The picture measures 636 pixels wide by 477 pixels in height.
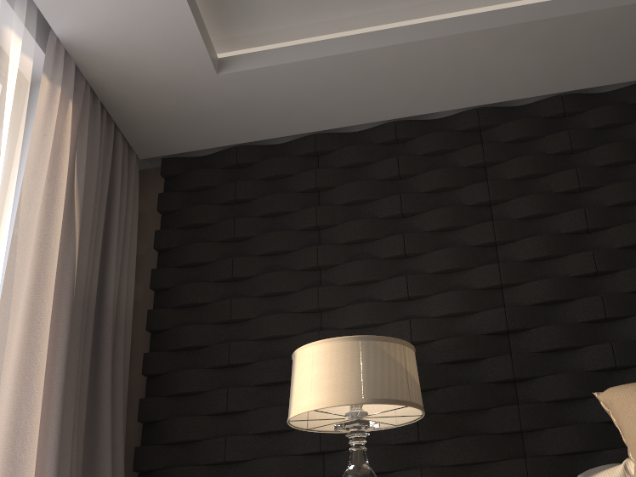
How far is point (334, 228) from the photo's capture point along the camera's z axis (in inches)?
136

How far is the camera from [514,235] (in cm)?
317

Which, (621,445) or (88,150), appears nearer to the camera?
(621,445)

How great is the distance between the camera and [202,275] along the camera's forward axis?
140 inches

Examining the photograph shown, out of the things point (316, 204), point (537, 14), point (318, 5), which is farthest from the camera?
point (316, 204)

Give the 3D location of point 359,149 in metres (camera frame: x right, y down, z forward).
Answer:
(0.20, -0.43, 3.56)

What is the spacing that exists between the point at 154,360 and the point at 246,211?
0.79 m

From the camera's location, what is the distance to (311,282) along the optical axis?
11.1 ft

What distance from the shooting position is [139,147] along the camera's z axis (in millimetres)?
3791

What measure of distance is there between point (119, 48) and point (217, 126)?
25.6 inches

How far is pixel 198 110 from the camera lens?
3.50 meters

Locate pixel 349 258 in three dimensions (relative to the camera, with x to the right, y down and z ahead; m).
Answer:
(0.14, 0.09, 3.38)

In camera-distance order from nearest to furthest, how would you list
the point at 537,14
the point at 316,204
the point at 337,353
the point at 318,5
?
the point at 337,353, the point at 537,14, the point at 318,5, the point at 316,204

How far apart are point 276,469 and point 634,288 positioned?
5.29 ft

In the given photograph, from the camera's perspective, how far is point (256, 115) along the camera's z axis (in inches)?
139

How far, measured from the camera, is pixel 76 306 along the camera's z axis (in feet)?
9.85

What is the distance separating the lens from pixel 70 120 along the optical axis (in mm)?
3070

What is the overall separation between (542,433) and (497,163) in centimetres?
121

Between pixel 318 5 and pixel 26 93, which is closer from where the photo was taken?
pixel 26 93

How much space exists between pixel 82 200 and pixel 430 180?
1470mm

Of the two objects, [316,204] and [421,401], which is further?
[316,204]

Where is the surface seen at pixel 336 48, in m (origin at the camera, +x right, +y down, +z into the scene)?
(0.08, -0.80, 3.14)

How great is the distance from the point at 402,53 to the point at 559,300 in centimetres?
122
